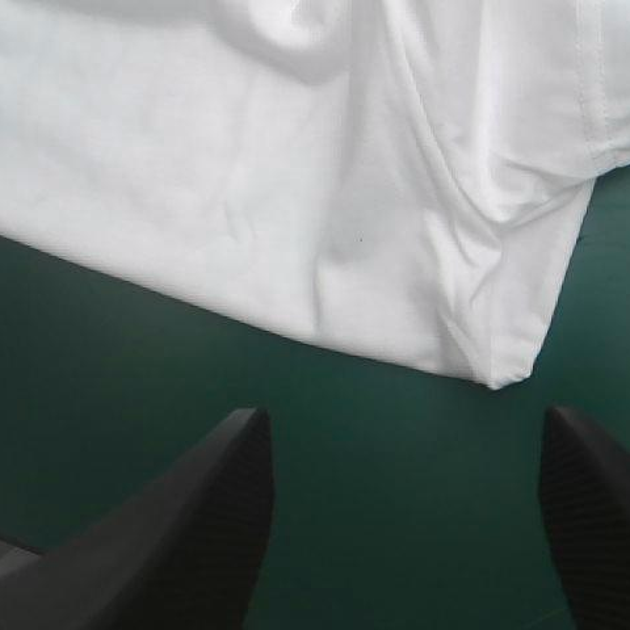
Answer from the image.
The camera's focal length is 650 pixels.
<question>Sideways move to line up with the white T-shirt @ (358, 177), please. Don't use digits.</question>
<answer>Fourteen millimetres to the left</answer>
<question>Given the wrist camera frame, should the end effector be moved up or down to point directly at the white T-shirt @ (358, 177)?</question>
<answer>Up</answer>
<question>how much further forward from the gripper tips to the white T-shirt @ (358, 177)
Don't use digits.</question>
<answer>One hundred thirty-two millimetres</answer>
